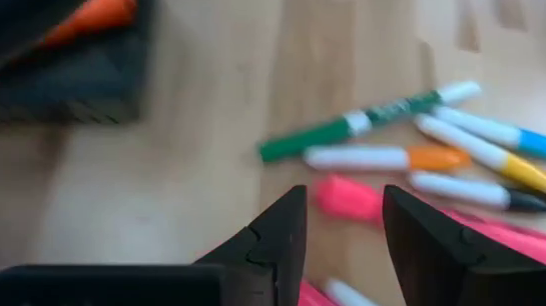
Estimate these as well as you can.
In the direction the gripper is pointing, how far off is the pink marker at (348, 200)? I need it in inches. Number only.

1.4

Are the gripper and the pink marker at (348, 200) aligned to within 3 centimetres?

yes

